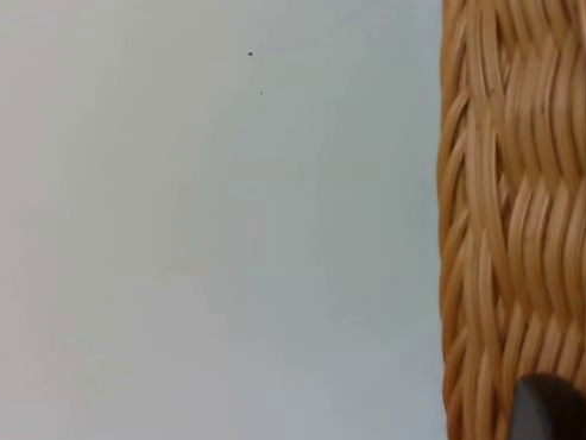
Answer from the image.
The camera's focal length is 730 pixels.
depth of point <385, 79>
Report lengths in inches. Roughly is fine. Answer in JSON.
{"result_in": 13}

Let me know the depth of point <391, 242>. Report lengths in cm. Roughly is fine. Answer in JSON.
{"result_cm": 33}

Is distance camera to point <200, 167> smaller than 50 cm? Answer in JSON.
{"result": true}

